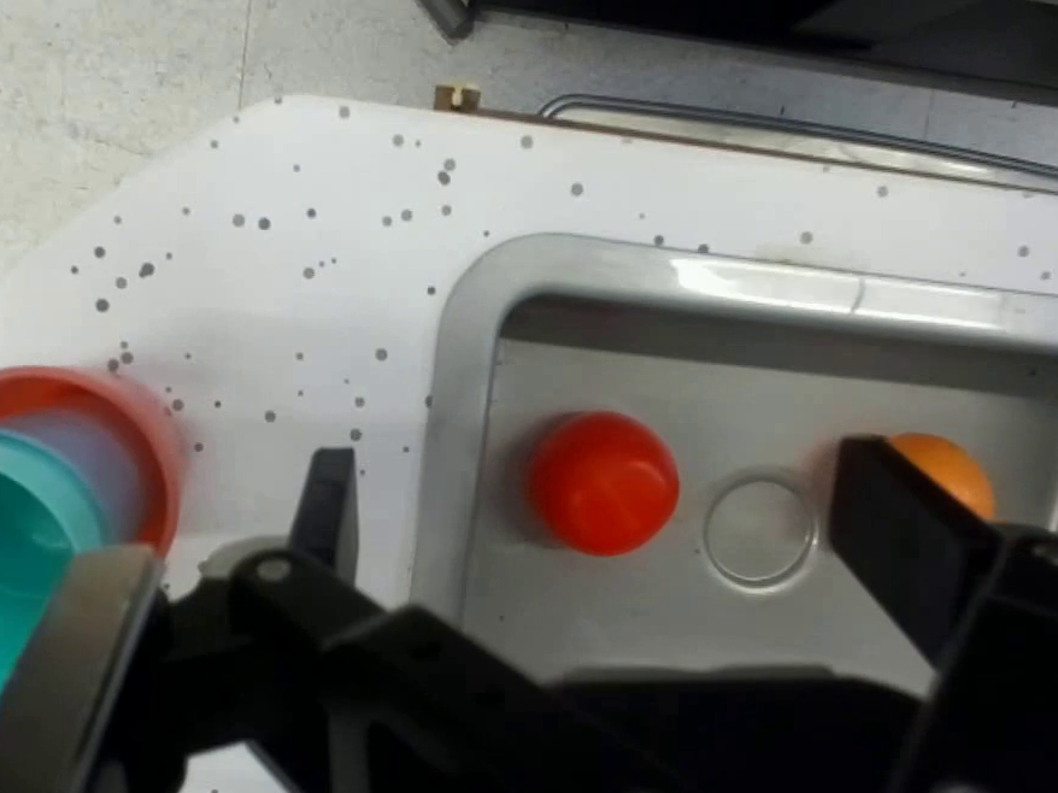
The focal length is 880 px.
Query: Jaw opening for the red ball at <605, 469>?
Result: Measured across, the red ball at <605, 469> comes to 45 millimetres.
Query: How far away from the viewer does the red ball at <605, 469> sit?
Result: Seen from the camera, the red ball at <605, 469> lies at a depth of 275 millimetres.
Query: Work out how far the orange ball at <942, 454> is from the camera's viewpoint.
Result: The orange ball at <942, 454> is at a depth of 278 millimetres.
